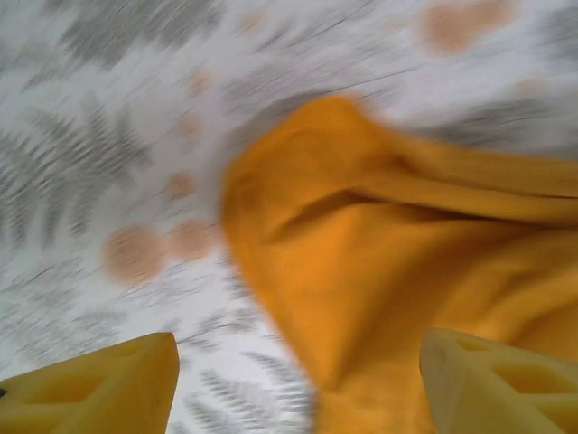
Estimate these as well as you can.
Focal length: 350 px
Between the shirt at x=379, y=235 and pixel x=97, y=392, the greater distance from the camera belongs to the shirt at x=379, y=235.
